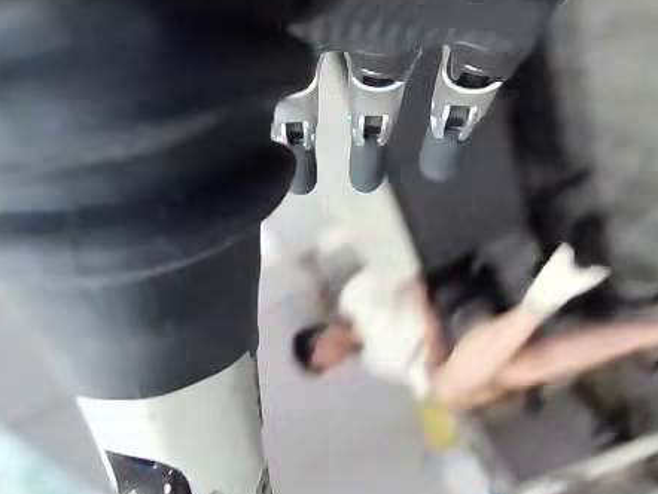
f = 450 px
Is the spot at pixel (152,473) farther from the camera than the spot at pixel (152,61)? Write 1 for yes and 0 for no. 1
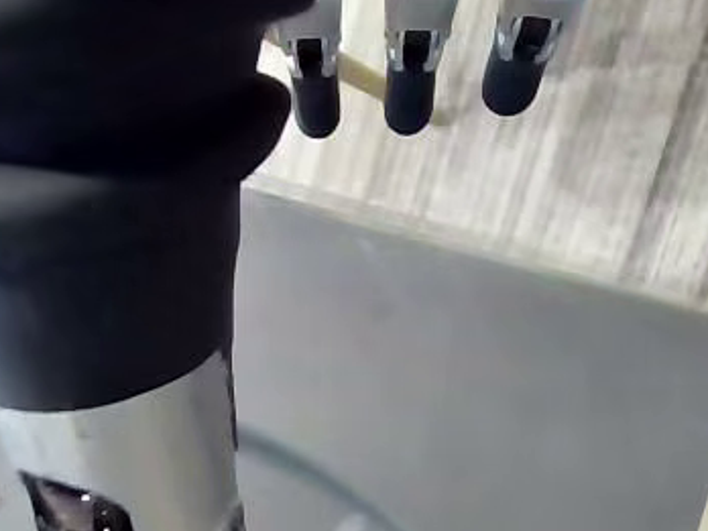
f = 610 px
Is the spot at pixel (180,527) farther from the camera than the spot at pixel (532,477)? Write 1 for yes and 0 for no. 0
